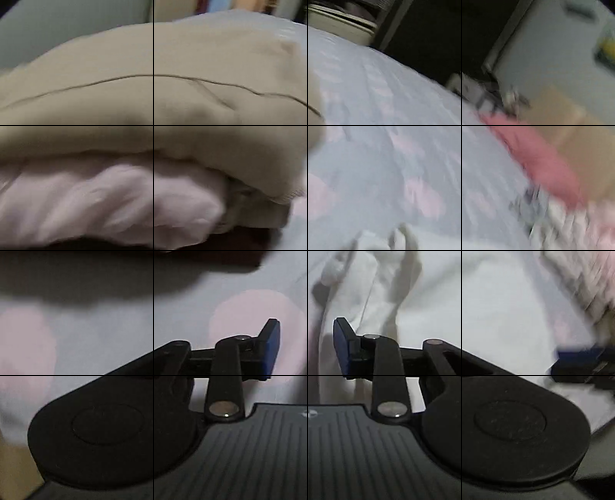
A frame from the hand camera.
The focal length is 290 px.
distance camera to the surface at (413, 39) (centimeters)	173.9
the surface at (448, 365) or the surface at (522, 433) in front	surface at (522, 433)
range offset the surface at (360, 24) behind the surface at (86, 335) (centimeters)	166.7
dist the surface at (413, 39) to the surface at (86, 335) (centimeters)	266.1
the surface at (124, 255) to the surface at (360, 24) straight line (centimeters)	263.9
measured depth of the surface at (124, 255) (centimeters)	19.5
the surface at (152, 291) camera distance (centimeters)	19.5
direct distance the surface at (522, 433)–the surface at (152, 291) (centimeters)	22.9
